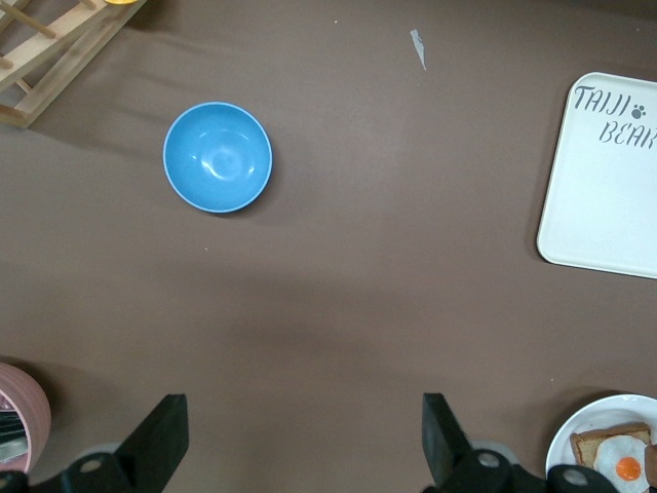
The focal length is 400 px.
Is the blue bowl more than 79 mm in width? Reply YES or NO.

YES

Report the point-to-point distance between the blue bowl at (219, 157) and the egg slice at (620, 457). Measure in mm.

About 715 mm

